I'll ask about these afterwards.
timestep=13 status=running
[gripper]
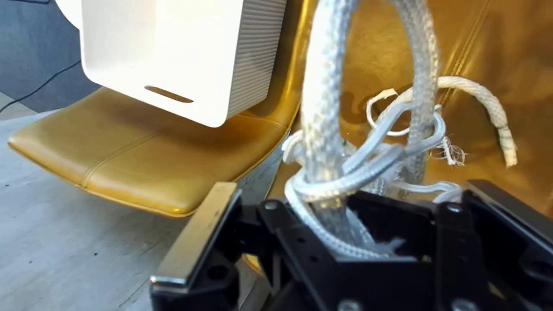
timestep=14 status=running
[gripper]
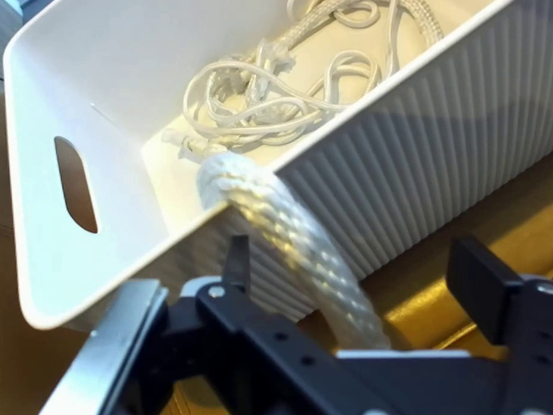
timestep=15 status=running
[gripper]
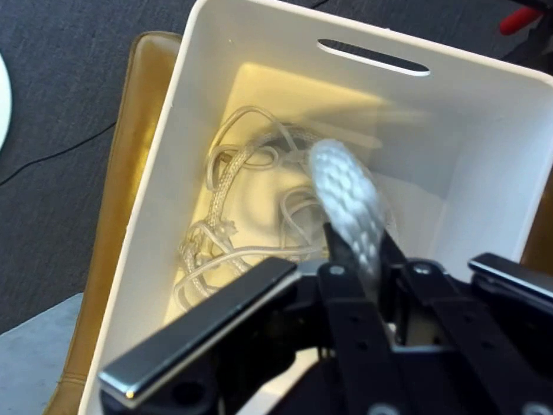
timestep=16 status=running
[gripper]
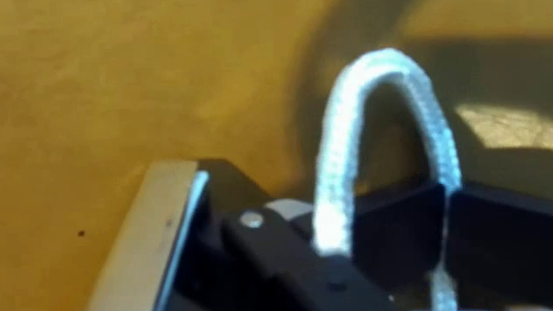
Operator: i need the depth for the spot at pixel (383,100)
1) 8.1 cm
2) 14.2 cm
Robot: 2)
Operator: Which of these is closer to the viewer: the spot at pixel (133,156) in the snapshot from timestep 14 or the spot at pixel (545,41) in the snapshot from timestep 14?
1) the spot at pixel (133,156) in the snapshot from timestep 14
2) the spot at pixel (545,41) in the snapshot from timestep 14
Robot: 2)
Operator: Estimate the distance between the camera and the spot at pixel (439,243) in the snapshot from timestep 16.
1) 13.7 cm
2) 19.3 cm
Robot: 1)
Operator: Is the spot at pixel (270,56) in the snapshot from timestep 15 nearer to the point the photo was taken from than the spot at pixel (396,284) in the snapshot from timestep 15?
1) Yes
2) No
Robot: 2)
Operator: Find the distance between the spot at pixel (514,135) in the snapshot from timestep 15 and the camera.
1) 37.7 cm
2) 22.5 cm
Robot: 1)
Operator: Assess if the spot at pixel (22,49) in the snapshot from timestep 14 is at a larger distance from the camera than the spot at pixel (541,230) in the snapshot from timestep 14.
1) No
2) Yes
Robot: 2)
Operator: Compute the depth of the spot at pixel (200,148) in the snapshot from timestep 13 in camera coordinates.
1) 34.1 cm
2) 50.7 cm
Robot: 2)
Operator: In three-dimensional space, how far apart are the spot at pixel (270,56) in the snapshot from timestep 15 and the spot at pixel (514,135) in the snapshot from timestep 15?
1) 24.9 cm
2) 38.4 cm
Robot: 1)
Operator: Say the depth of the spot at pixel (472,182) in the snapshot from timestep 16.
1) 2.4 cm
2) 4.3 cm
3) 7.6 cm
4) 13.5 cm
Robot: 4)
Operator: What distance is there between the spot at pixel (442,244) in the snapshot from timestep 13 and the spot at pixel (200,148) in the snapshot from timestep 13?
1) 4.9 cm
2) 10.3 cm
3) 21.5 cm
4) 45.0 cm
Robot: 4)
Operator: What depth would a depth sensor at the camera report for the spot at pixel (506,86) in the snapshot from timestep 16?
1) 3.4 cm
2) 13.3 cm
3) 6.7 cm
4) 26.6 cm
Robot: 2)
